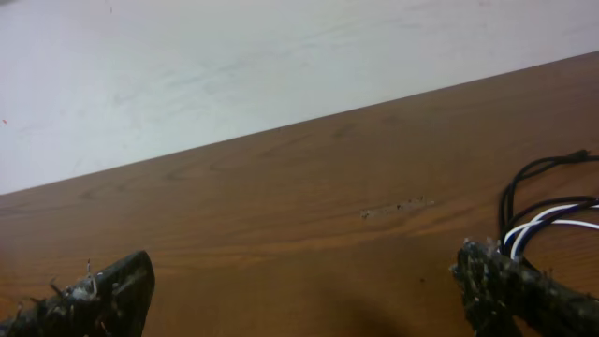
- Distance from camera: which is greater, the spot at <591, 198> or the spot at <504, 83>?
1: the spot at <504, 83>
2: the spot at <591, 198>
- 1
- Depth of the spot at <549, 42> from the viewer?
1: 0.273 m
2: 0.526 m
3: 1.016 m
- 2
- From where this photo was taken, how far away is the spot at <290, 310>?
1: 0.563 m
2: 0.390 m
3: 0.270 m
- 3
